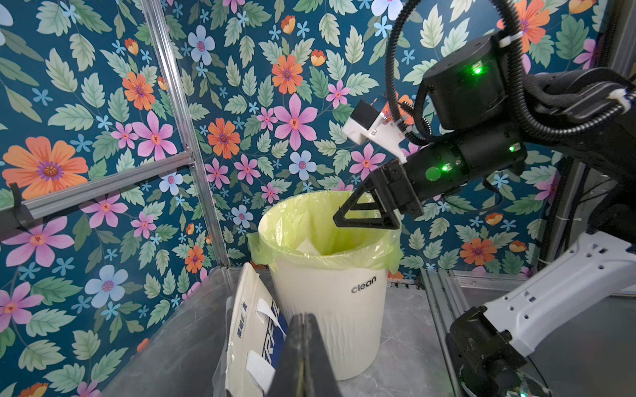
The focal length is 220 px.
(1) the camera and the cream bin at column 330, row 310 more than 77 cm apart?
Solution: no
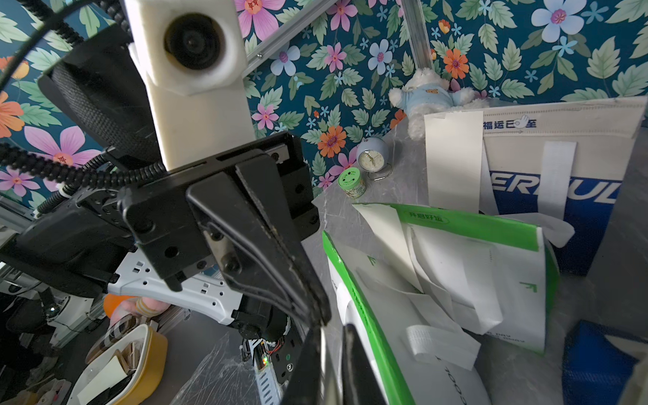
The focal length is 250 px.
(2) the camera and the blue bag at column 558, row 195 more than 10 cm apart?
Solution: yes
